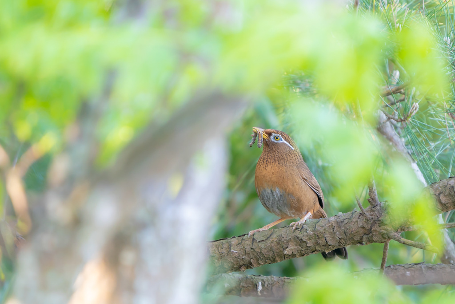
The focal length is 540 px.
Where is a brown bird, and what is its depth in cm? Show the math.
Location: (287, 183)
Edges: (259, 127), (326, 259)
Apparent span = √((326 - 259)² + (259 - 127)²) = 148 px
Actual span ≈ 19.0 cm
Depth = focal length × actual span / apparent span = 540 × 19.0 / 148 = 69.3 cm
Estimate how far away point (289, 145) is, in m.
0.71
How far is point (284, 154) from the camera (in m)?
0.70
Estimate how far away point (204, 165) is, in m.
0.40
